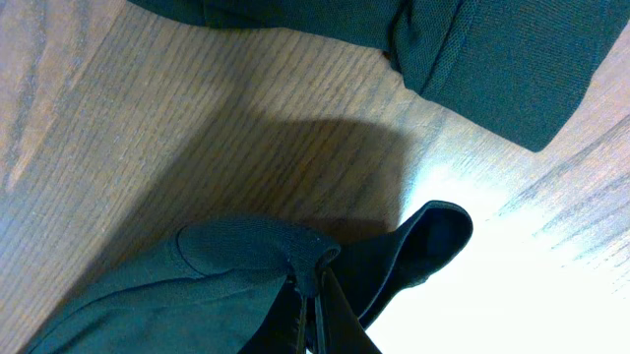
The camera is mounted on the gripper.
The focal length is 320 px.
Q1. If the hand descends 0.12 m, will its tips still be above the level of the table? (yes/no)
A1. no

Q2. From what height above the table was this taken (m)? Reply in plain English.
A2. The camera is at 0.168 m.

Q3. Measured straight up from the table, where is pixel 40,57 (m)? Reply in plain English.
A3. It's 0.000 m up.

